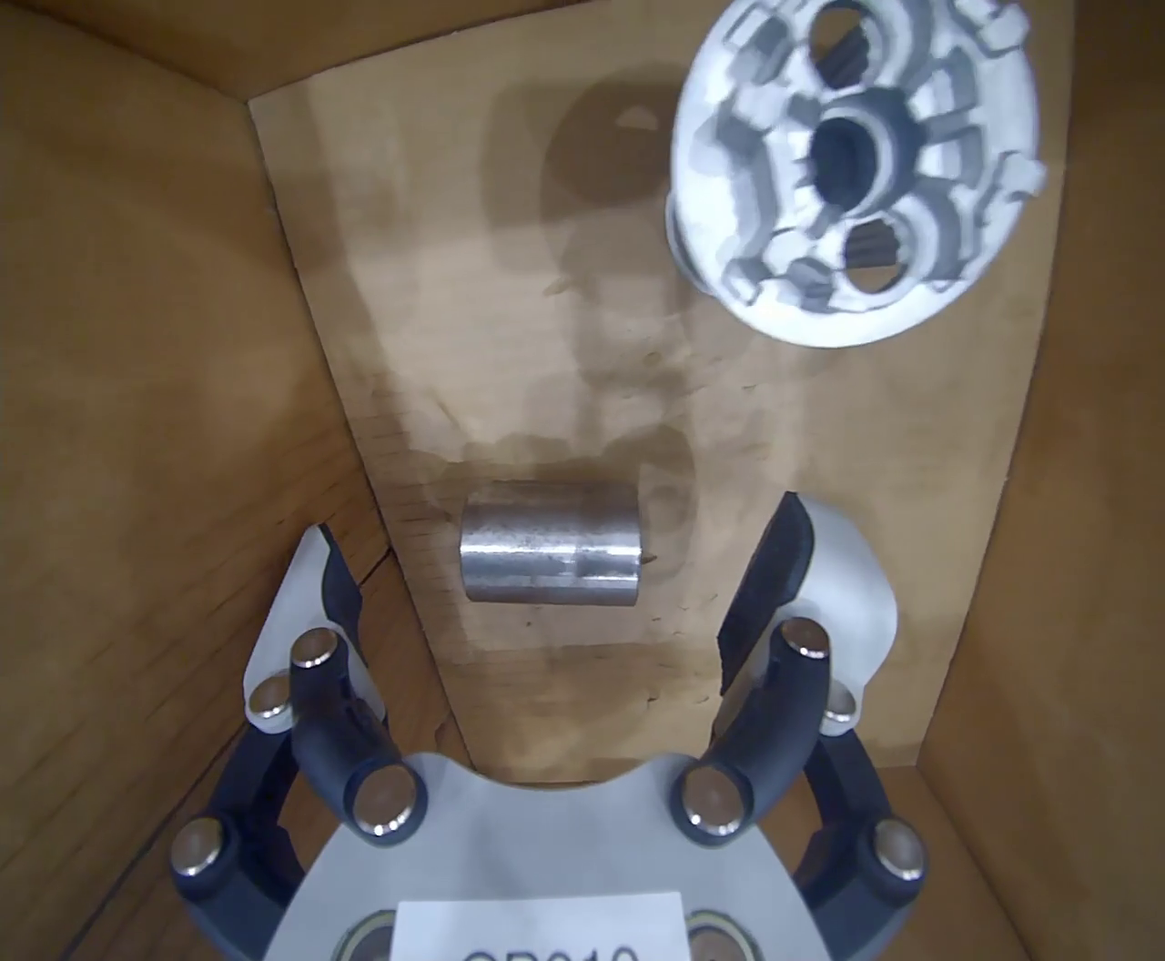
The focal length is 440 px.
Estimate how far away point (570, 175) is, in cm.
11.5
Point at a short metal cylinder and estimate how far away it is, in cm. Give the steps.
Position in the image: (548, 556)
Edge pixels: (460, 544), (643, 544)
Apparent span = 643 - 460 = 183 px
True span: about 5.2 cm
Distance from the camera = focal length * true span / apparent span = 440 * 5.2 / 183 = 12.5 cm
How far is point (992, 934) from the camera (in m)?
0.134
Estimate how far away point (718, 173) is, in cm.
6.6
